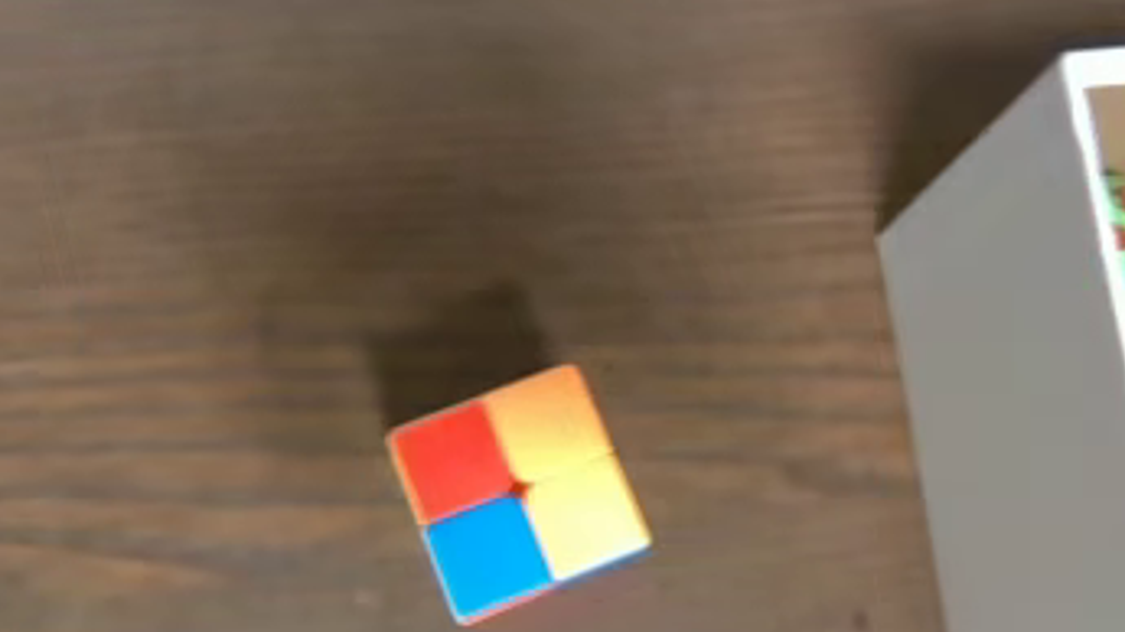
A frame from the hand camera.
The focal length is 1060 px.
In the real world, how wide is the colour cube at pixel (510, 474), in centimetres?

5.0 cm

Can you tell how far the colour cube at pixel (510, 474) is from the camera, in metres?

0.256 m

